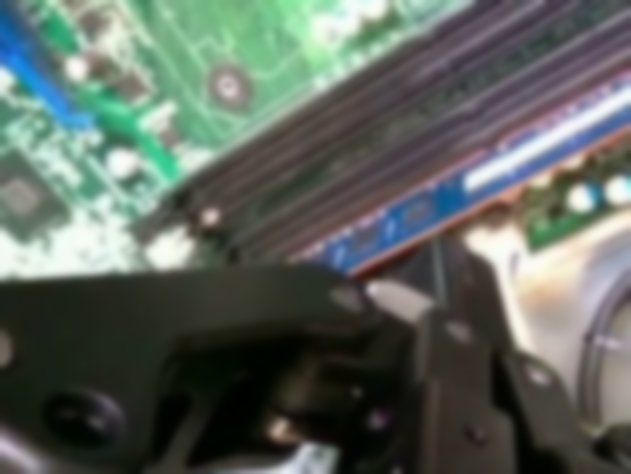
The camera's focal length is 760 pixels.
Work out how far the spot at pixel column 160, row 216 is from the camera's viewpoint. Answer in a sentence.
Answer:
The camera sees the spot at pixel column 160, row 216 at a depth of 208 millimetres.
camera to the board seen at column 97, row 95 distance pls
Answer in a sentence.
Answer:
From the lens, the board seen at column 97, row 95 is about 214 millimetres away.
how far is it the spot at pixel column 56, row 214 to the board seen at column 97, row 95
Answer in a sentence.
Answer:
A string stretched from the spot at pixel column 56, row 214 to the board seen at column 97, row 95 would measure 39 millimetres.
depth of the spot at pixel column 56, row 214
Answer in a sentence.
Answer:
Seen from the camera, the spot at pixel column 56, row 214 lies at a depth of 231 millimetres.
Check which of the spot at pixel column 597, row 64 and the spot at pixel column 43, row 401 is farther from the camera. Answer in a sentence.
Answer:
When the spot at pixel column 597, row 64 and the spot at pixel column 43, row 401 are compared by camera distance, the farther is the spot at pixel column 597, row 64.
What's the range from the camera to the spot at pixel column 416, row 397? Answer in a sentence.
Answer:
The image puts the spot at pixel column 416, row 397 at a depth of 96 millimetres.
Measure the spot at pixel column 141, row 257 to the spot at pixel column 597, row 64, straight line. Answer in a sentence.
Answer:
The spot at pixel column 141, row 257 and the spot at pixel column 597, row 64 sit about 138 millimetres from each other.
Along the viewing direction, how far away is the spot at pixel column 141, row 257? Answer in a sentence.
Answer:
The camera sees the spot at pixel column 141, row 257 at a depth of 233 millimetres.
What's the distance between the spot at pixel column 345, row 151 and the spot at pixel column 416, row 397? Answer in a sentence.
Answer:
Between the spot at pixel column 345, row 151 and the spot at pixel column 416, row 397, the distance is 117 millimetres.
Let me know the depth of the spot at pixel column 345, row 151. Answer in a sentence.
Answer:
Measured from the camera, the spot at pixel column 345, row 151 is 204 millimetres away.
